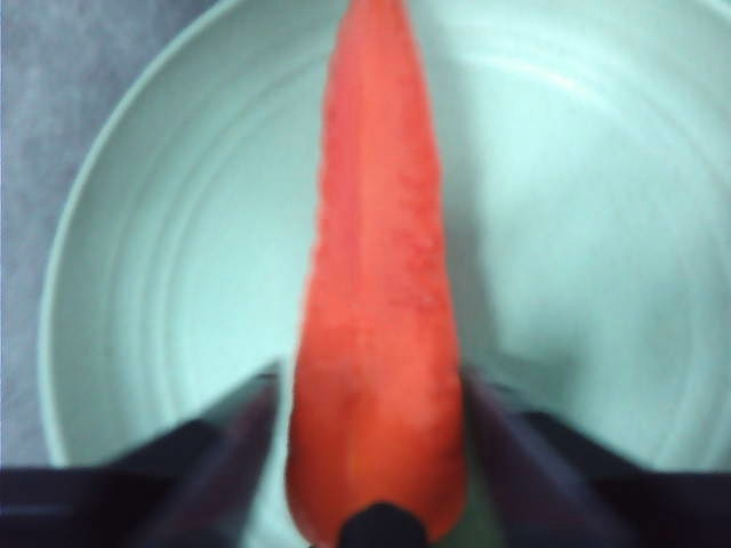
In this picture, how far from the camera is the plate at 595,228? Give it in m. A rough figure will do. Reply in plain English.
It's roughly 0.14 m from the lens.
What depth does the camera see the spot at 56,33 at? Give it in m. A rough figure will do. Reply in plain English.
0.19 m, roughly.
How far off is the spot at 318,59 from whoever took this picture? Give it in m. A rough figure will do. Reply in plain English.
The spot at 318,59 sits about 0.15 m away.
